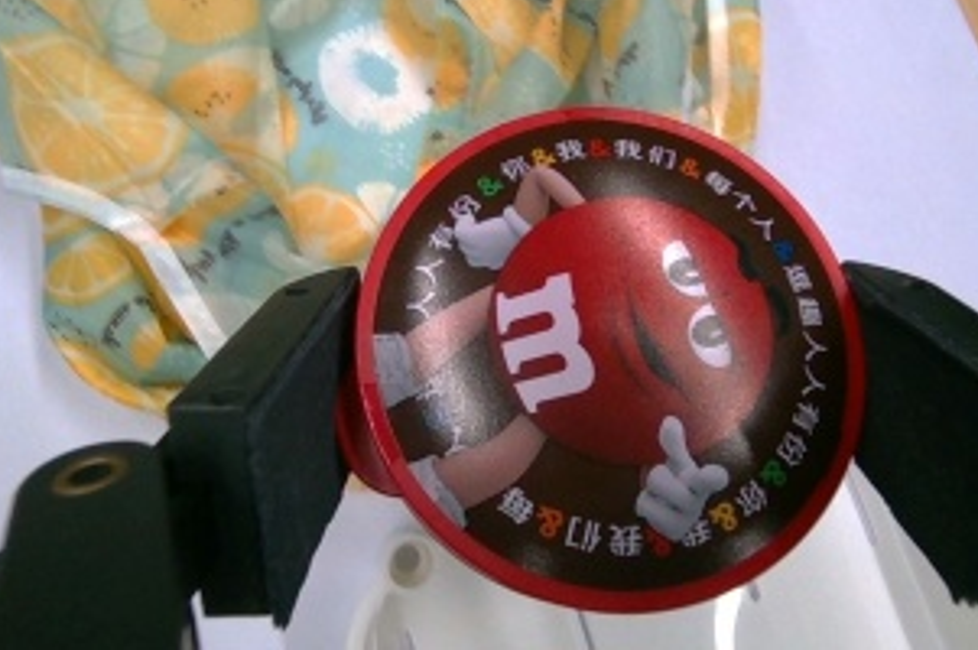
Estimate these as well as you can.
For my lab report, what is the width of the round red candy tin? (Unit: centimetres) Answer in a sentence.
For the round red candy tin, the width is 6.4 cm.
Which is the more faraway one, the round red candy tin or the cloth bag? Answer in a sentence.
Of the round red candy tin and the cloth bag, the more remote from the camera is the cloth bag.
